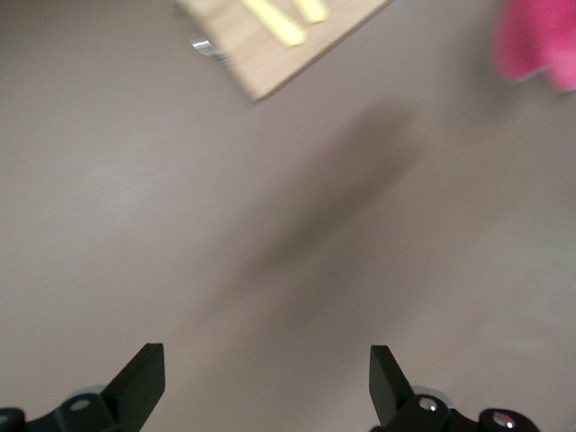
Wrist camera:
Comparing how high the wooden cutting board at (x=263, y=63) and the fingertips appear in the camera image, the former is higher.
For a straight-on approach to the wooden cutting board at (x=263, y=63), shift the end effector 0.03 meters left and 0.25 meters up.
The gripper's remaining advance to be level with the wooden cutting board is 0.35 meters.
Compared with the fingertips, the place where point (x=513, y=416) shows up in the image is lower.
